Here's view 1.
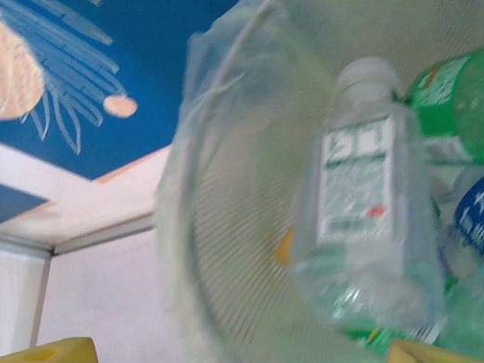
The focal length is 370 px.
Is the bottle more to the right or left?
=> right
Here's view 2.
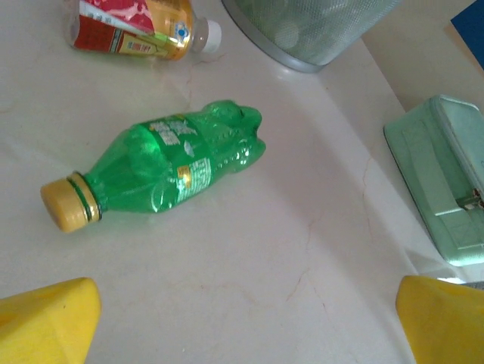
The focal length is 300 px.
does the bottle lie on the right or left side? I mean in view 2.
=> left
